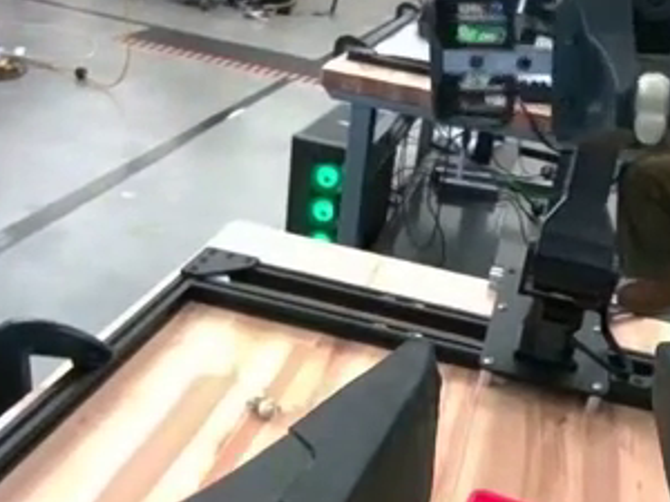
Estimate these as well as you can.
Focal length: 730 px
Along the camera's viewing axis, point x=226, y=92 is 4463 mm out.
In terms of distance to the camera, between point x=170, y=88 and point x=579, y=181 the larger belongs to point x=170, y=88.
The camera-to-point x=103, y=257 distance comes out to 2652 mm.
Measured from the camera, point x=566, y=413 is 657 mm away.
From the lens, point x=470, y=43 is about 305 mm away.
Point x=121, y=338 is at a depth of 696 mm.
